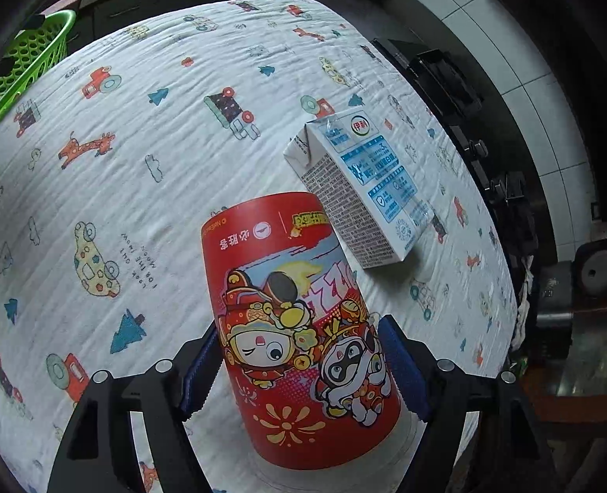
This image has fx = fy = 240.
Operator: please estimate depth for the milk carton at x=362, y=185
(Unit: cm)
Robot: 14.1 cm.
Operator: please estimate depth for the red cup at x=296, y=322
(Unit: cm)
Robot: 7.6 cm.
Operator: please estimate depth for the spot at pixel x=354, y=379
(Unit: cm)
Robot: 7.2 cm.
Operator: please estimate depth for the spot at pixel x=411, y=446
(Unit: cm)
Robot: 17.8 cm.
Operator: please estimate depth for the spot at pixel x=388, y=156
(Unit: cm)
Robot: 16.0 cm.
Operator: please estimate depth for the spot at pixel x=165, y=325
(Unit: cm)
Robot: 11.5 cm.
Operator: Camera-to-spot at pixel x=425, y=383 range, in cm?
Robot: 6.2 cm.
